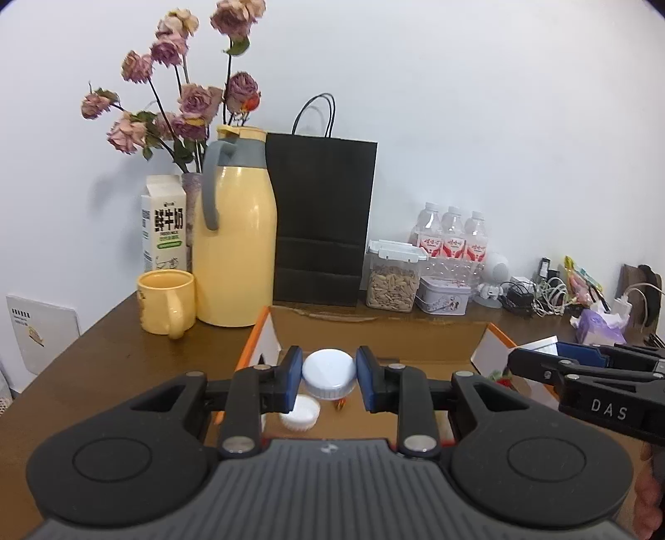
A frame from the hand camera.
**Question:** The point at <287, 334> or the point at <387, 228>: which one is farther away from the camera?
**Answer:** The point at <387, 228>

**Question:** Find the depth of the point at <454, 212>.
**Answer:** About 27.4 inches

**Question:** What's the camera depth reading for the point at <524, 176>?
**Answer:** About 27.3 inches

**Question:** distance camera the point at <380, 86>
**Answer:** About 24.1 inches

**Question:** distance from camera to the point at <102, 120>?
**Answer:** About 22.6 inches

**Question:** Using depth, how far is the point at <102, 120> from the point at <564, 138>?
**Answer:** About 51.3 inches

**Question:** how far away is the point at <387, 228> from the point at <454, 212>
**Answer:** About 6.7 inches

